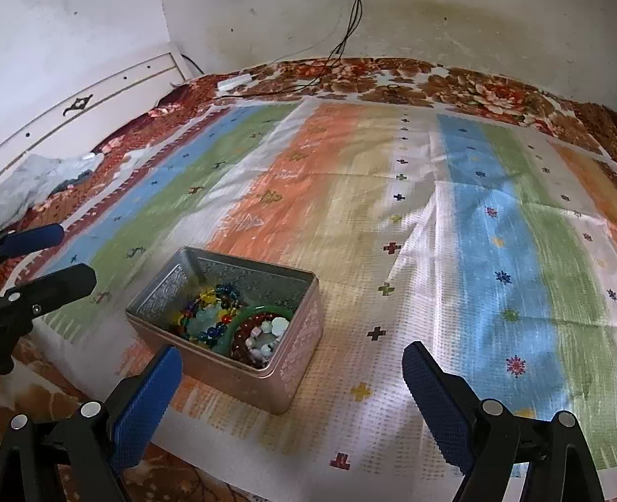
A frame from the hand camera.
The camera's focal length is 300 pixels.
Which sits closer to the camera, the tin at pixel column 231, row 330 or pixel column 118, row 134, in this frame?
tin at pixel column 231, row 330
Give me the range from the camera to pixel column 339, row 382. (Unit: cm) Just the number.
21.3
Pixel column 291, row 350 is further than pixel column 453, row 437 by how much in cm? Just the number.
12.5
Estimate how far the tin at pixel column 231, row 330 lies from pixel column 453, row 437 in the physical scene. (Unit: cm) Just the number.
22.1
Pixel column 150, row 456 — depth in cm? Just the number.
17.5
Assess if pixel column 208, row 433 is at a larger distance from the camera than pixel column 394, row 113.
No
